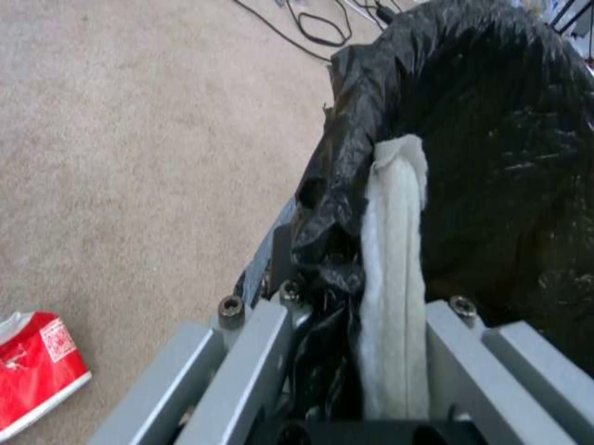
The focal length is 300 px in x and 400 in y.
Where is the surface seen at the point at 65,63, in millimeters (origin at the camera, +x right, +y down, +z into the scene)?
(-500, -253, 648)

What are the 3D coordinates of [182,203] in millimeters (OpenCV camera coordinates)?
(-208, -24, 549)

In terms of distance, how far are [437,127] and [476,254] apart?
82 millimetres

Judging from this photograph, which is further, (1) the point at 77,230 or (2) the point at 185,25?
(2) the point at 185,25

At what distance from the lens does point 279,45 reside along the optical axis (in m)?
0.990

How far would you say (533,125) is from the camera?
0.167 m

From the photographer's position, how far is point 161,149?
1.968 ft

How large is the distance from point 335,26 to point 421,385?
1.286 m

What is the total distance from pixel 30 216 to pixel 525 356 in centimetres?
59.6

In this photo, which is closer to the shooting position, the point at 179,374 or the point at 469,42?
the point at 179,374

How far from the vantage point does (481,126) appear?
169 millimetres

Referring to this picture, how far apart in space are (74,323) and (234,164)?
1.138 feet

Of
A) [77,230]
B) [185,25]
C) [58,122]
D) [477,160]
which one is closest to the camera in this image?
[477,160]

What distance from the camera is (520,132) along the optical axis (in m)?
0.170

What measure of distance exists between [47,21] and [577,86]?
0.957 metres

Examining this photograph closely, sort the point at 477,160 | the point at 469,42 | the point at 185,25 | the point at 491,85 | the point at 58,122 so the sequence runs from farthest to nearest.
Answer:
the point at 185,25, the point at 58,122, the point at 477,160, the point at 491,85, the point at 469,42

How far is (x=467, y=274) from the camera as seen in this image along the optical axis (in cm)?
21.1

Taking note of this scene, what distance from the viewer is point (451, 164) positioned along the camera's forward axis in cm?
18.1

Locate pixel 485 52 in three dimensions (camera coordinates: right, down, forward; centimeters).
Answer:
(8.8, -5.9, 14.1)

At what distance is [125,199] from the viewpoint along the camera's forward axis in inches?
20.34

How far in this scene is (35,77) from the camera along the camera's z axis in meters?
0.602

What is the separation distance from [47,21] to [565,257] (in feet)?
3.217

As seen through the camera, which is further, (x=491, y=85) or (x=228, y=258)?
(x=228, y=258)
